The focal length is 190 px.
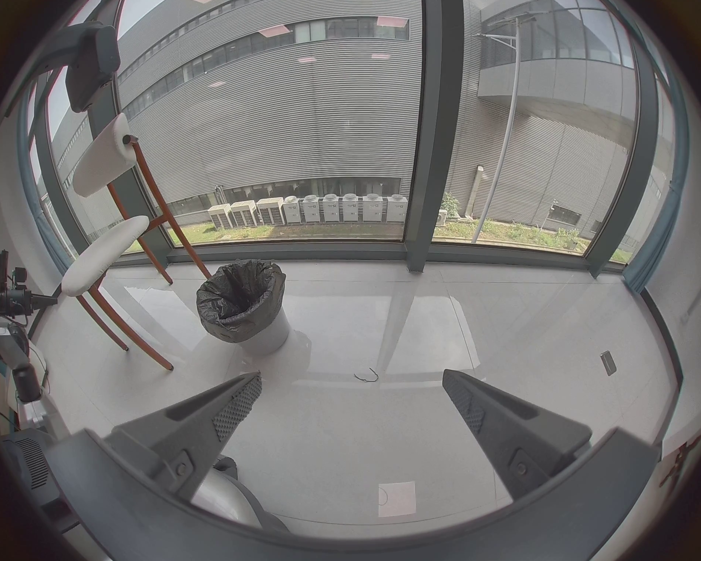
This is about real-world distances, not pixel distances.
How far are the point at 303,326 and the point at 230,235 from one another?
0.714 metres

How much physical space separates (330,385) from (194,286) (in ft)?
2.738

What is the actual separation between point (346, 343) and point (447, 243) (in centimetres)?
70.5

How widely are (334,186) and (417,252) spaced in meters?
0.454

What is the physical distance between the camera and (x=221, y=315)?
44.0 cm

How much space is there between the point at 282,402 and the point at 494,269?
1088mm

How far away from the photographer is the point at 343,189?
31.04 inches

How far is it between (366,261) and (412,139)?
0.559 m

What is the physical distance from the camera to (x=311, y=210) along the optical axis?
84.7cm

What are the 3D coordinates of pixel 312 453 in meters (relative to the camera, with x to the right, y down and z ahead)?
(-0.095, 0.432, 0.375)

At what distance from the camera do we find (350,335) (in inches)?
24.64

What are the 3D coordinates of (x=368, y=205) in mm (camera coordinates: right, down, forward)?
(79, -336, 823)

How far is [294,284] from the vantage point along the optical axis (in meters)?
0.802

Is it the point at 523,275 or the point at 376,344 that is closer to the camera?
the point at 376,344

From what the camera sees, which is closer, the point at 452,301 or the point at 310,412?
the point at 310,412

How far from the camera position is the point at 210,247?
0.948 meters

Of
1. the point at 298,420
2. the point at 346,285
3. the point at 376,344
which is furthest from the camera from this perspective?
the point at 346,285

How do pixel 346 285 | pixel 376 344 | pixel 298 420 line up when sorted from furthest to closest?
pixel 346 285 → pixel 376 344 → pixel 298 420

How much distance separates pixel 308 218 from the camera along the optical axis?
881 millimetres

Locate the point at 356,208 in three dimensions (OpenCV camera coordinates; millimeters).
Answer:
(25, -325, 837)

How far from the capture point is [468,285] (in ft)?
2.543

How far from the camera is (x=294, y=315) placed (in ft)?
2.262

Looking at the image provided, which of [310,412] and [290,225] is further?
[290,225]
